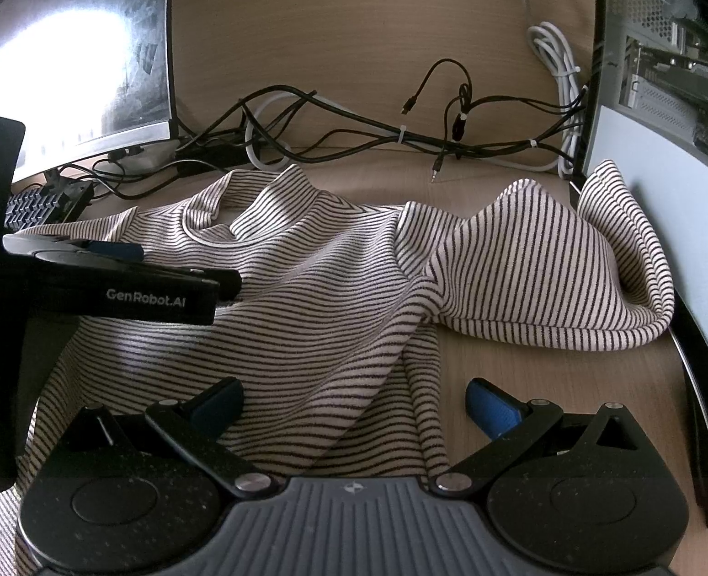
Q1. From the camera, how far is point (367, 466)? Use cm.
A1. ~11 centimetres

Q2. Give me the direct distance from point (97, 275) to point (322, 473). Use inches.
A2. ~4 inches

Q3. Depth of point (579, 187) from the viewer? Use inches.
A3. ~11 inches

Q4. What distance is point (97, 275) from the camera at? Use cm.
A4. ~10 centimetres

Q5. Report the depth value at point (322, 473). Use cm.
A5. ~11 centimetres

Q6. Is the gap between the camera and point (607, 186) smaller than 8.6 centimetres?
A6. no

